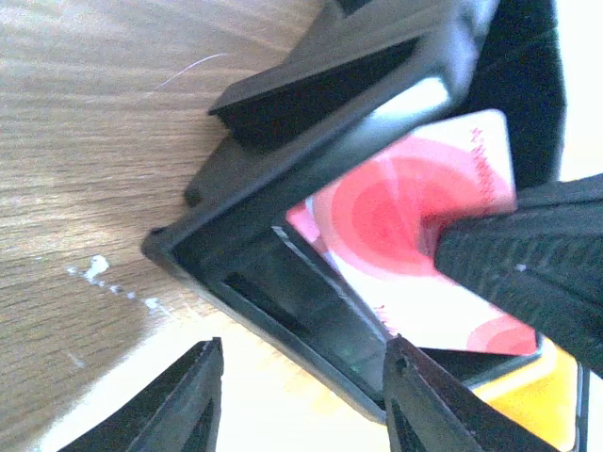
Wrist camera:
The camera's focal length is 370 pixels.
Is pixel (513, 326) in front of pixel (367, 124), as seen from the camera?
no
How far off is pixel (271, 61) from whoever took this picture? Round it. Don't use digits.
fourteen centimetres
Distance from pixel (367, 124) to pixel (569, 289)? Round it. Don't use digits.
eight centimetres
